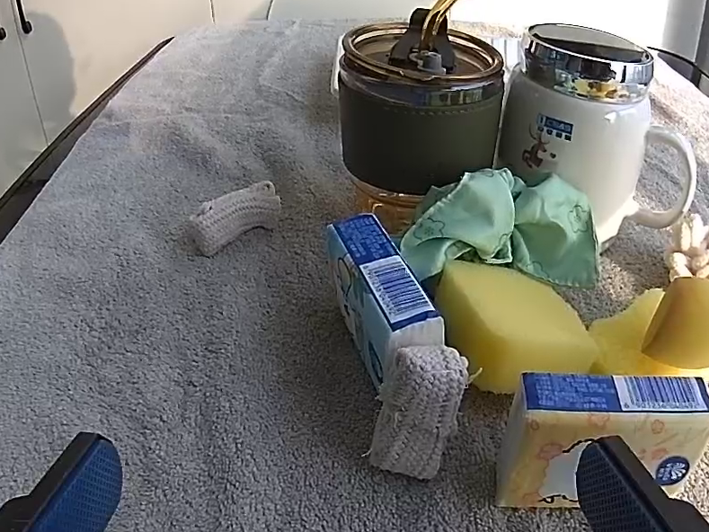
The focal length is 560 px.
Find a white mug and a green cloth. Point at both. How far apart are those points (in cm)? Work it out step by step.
White mug: pixel (577, 103), depth ~ 25.3 cm
Green cloth: pixel (487, 217), depth ~ 24.3 cm
Offset across the image ~ 8.1 cm
Depth offset = 25.3 - 24.3 = 1.0 cm
Straight-line distance = sqrt(offset across the image**2 + depth offset**2) = sqrt(8.1**2 + 1.0**2) = 8.2 cm
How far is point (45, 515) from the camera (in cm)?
7.6
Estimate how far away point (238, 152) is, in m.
0.41
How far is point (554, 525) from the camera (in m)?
0.19
